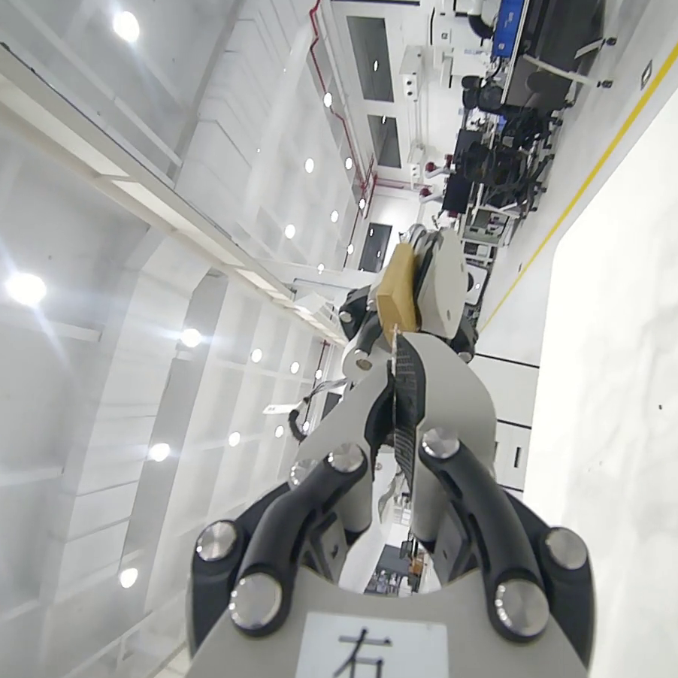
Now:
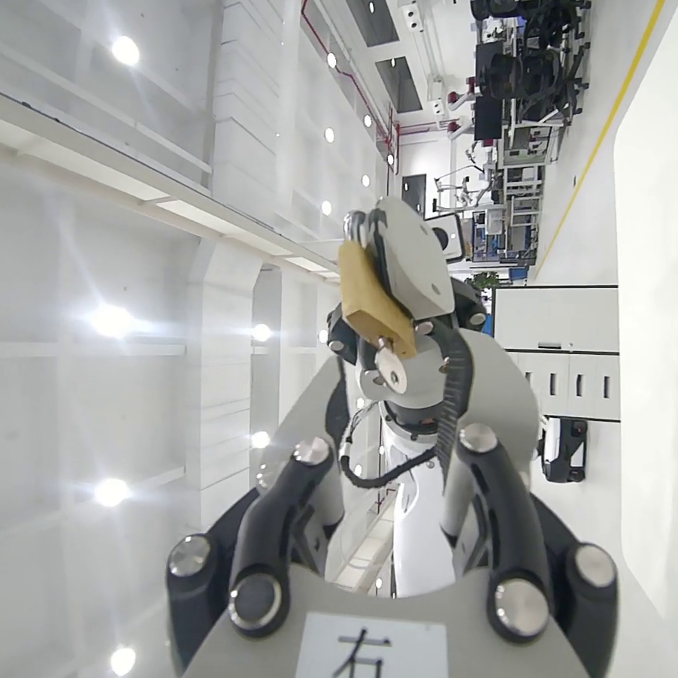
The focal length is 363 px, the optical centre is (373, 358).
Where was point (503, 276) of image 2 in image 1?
hidden
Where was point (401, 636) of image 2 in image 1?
on the gripper
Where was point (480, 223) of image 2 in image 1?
hidden
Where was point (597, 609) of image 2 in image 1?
on the gripper
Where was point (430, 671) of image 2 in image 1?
on the gripper
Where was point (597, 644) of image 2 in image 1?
on the gripper
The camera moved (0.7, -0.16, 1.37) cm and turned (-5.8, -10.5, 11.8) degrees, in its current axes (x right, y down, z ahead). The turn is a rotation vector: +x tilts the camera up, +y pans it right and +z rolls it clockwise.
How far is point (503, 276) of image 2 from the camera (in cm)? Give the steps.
Match in image 1: hidden, so can't triangulate
Depth by eye ≈ 656.6 cm
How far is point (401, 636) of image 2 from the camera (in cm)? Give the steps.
Match in image 1: it moves with the camera, so can't triangulate
Depth by eye ≈ 6.3 cm
